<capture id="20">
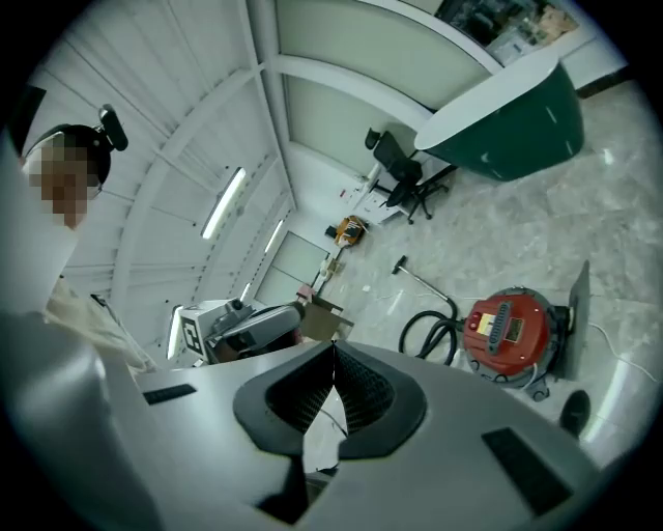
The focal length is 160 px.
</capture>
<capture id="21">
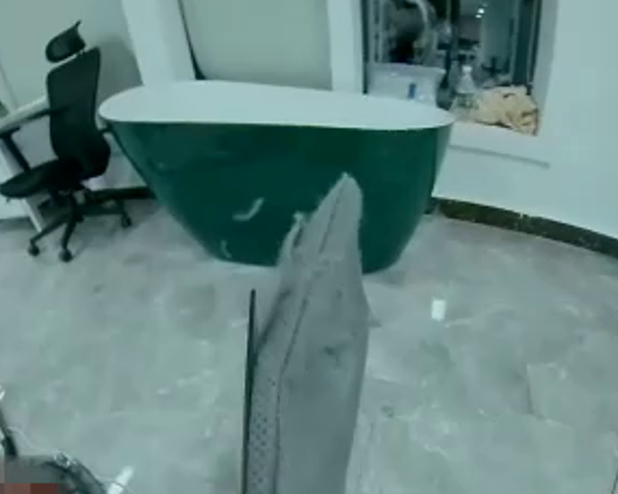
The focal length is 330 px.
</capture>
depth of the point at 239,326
Approximately 3.4 feet
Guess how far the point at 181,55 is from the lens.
Approximately 5.5 feet
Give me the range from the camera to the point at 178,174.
Approximately 3.6 feet
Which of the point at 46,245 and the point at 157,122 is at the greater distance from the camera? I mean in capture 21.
The point at 46,245
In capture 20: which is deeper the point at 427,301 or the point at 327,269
The point at 327,269
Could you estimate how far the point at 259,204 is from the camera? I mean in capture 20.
Approximately 12.1 feet
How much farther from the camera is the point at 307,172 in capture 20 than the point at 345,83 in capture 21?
6.2 feet
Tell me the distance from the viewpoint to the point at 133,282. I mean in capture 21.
Approximately 4.2 feet
